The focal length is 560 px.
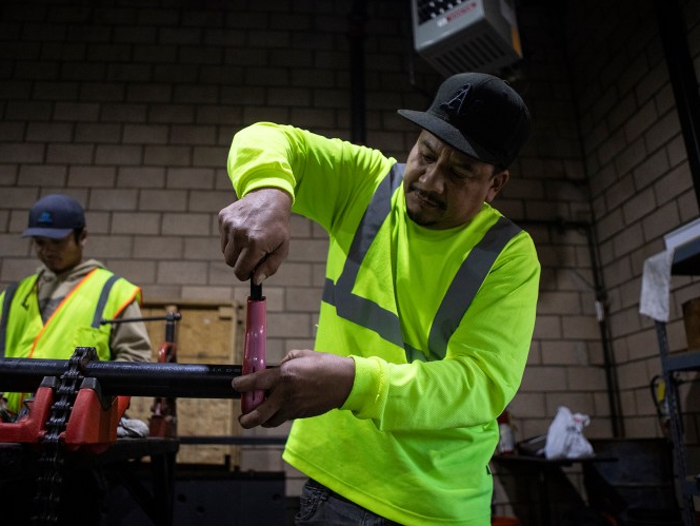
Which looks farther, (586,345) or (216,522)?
(586,345)

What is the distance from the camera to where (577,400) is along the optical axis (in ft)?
14.2

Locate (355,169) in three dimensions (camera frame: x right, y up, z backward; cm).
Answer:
(1, 23, -140)

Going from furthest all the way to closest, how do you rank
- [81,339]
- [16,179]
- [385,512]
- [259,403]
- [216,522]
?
[16,179] > [216,522] > [81,339] > [385,512] > [259,403]

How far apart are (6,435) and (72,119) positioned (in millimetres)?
4197

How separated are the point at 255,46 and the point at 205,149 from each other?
3.43 feet

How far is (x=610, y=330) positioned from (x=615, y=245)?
0.67 meters

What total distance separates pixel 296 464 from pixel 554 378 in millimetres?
3504

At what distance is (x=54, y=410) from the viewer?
3.21 ft

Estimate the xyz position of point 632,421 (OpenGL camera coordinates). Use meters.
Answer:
(2.06, -1.15, -4.17)

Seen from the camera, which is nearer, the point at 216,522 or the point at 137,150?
the point at 216,522

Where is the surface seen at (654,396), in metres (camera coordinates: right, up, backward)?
(1.99, -0.88, -3.76)

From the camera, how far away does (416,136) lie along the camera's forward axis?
4655 millimetres

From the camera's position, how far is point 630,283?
423cm

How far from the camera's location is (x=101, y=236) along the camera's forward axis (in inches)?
168

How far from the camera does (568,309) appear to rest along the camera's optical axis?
4514 mm

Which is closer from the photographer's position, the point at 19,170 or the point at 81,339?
the point at 81,339

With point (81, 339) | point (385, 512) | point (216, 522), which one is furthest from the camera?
point (216, 522)

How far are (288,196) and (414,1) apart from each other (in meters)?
3.38

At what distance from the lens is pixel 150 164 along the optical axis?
447 cm

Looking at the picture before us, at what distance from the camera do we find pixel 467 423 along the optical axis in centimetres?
107

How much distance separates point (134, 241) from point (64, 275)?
1.59 metres

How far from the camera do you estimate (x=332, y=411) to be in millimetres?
1257
